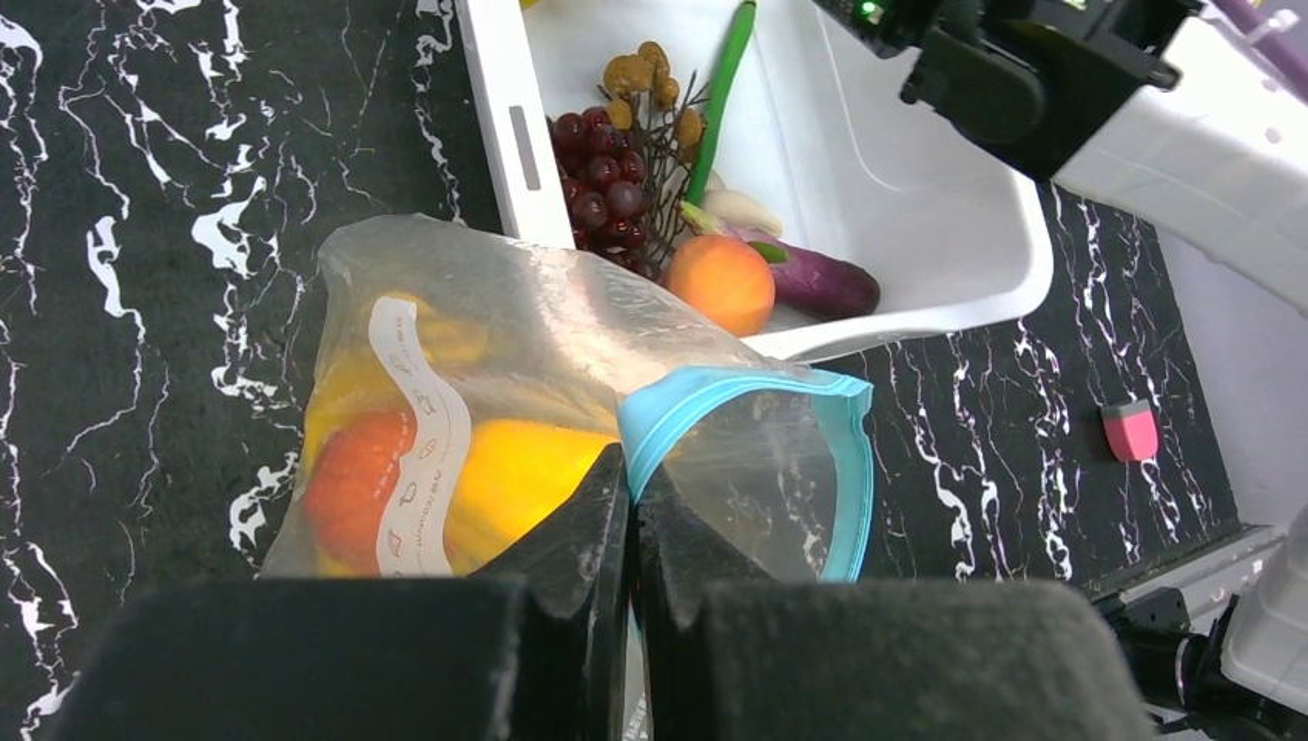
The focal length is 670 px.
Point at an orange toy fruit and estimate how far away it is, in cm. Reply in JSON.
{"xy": [719, 274], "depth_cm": 38.6}
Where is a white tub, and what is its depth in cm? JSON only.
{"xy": [887, 196], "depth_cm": 47.5}
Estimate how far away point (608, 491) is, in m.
0.11
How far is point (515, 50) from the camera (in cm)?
27.9
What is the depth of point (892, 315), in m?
0.34
